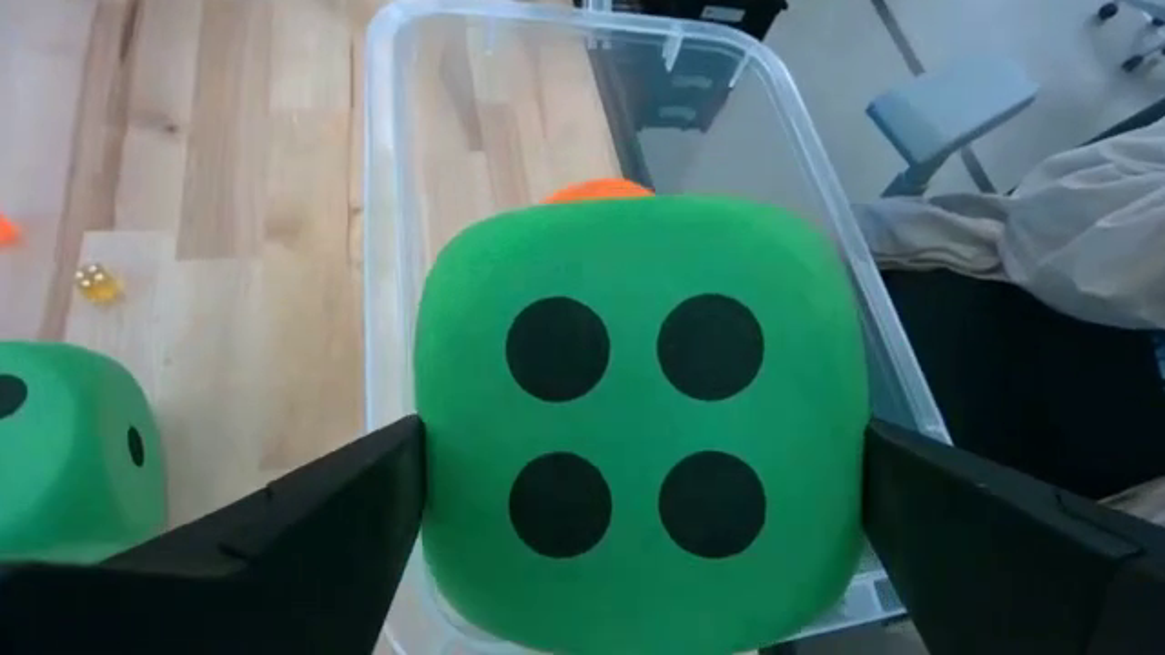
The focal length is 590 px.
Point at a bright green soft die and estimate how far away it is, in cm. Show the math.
Pixel: (641, 357)
Edge pixels: (426, 425), (863, 425)
Size in the image = 863 - 426 = 437 px
True size ~ 7.4 cm
Depth = focal length * true size / size in the image = 590 * 7.4 / 437 = 10.0 cm
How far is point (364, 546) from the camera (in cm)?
8.1
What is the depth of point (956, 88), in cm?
64.8
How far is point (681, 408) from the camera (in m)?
0.098
